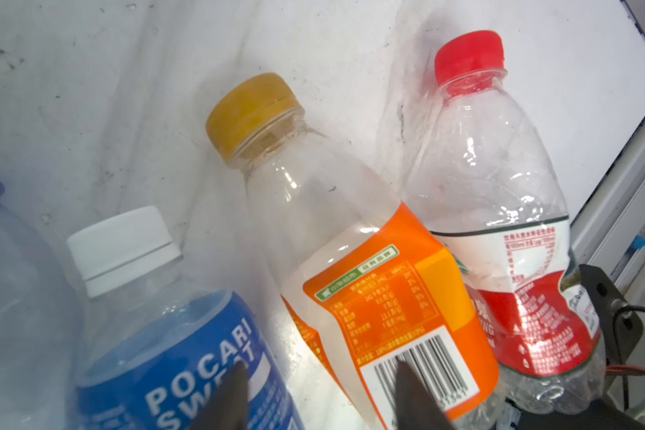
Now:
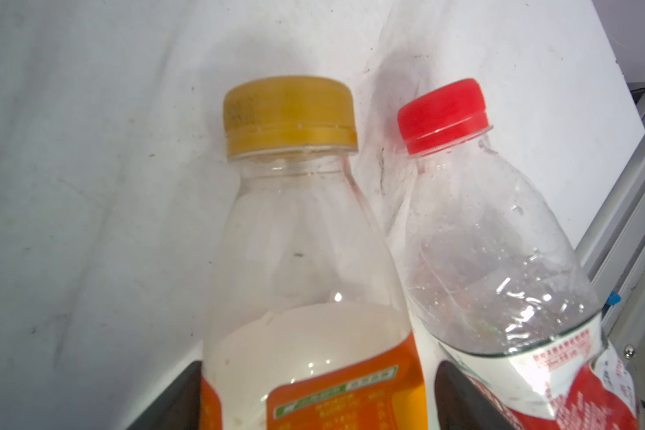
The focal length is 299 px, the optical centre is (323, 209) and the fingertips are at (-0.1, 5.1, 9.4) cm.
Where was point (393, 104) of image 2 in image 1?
[409, 69]
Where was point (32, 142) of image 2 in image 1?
[164, 108]
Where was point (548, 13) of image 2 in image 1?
out of view
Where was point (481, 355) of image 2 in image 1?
[460, 234]
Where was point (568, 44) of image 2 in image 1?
[574, 6]
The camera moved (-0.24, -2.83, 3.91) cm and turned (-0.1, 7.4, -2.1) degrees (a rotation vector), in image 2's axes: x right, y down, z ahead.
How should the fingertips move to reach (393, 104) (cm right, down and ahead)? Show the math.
Match in image 1: (409, 69)
Lens distortion: small, but non-square pixels can throw off triangulation
Depth by eye ≈ 13.4 cm
Right of the camera ≈ 3.1 cm
Down from the camera ≈ -4.4 cm
From the fingertips = (right, down, depth) - fingertips = (3.1, -4.4, 13.4) - (-0.1, 5.1, 9.4) = (3.2, -9.5, 4.0) cm
Between the fingers? no
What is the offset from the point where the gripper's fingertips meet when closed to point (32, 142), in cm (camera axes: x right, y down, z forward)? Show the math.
Match in image 1: (164, 108)
Lens distortion: small
With the camera's turn undone = (164, 108) rotated by (0.1, -7.4, 2.1) degrees = (115, 92)
Disparity in x = 115 - 32 = 83 px
Pixels from centre = 115 - 323 = -208 px
Depth = (focal length · move right - pixels from centre · move ahead) / disparity = (299 · (-0.24) - (-208) · 3.91) / 83 = (-71.76 - (-813.28)) / 83 = 741.52 / 83 = 8.9 cm
Right of the camera = (x - centre x) · depth / focal length = (32 - 323) · 8.9 / 299 = -8.7 cm
Down from the camera = (y - centre y) · depth / focal length = (142 - 209) · 8.9 / 299 = -2.0 cm
From the fingertips = (right, down, depth) - fingertips = (-8.7, -2.0, 8.9) - (-0.1, 5.1, 9.4) = (-8.6, -7.1, -0.5) cm
Between the fingers? no
